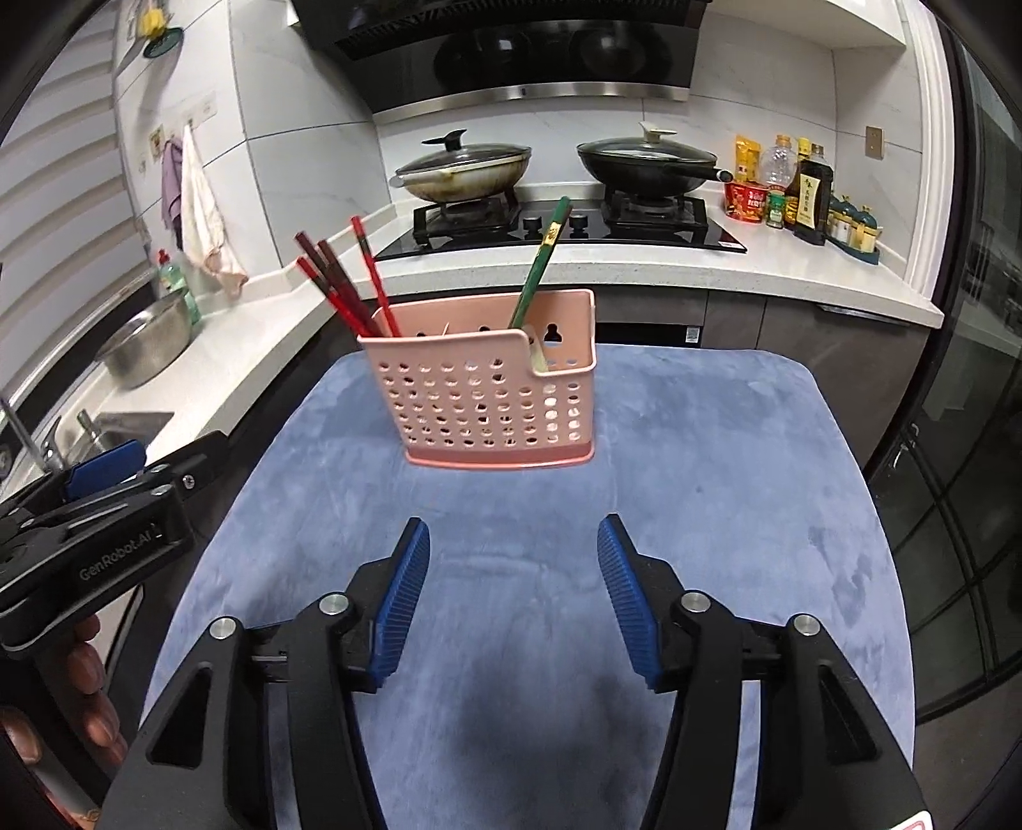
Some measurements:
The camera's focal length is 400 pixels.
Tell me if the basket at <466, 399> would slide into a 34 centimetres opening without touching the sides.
Yes
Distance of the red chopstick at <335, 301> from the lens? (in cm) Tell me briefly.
Looks like 27.2 centimetres.
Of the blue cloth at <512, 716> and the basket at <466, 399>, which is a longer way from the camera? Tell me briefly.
The basket.
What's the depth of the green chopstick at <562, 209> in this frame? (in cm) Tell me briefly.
Maybe 24.9 centimetres.
